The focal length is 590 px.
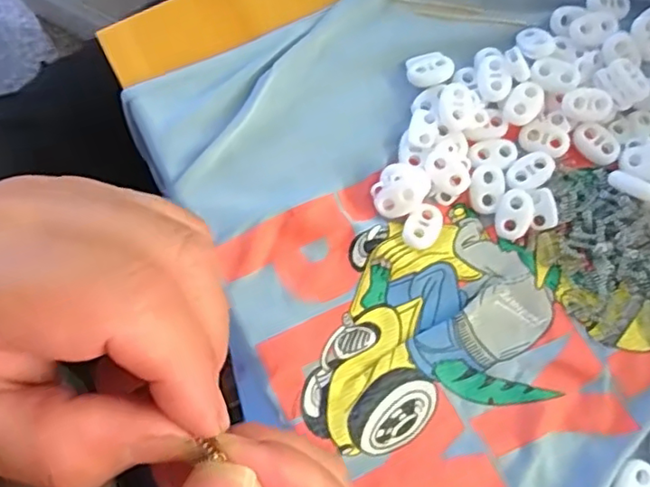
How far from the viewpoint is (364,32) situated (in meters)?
0.28

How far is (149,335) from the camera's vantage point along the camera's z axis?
12.1cm

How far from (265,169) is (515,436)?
0.516 feet

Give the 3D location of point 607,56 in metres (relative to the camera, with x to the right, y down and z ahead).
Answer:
(0.133, -0.088, 0.274)

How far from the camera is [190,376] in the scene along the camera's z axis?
13.0 centimetres

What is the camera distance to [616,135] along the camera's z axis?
0.27 m

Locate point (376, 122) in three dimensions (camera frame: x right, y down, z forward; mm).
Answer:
(24, -57, 272)

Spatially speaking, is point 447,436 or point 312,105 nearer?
point 447,436

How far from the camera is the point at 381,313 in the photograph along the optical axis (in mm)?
256

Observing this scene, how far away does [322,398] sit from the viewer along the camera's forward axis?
24.7 cm

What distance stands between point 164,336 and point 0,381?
0.05 meters

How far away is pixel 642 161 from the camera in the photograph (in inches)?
10.35

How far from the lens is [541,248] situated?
261 mm

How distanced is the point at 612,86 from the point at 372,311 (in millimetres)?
154

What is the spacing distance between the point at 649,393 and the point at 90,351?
0.749 ft

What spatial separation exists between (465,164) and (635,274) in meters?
0.09

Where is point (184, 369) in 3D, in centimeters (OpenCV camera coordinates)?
(-3.0, 2.7, 12.8)

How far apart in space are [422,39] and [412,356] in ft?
0.50

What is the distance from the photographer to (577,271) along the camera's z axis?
25.9cm

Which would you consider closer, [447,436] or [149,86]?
[447,436]
